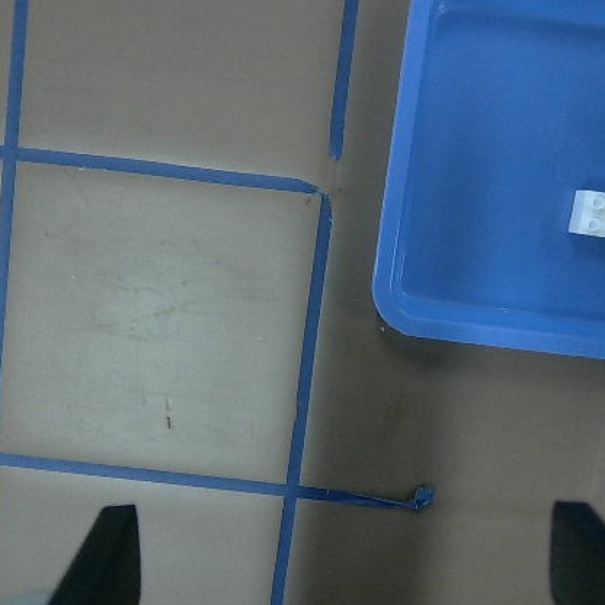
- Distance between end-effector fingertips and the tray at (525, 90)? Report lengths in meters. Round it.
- 0.42m.
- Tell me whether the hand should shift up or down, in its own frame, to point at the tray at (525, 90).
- Up.
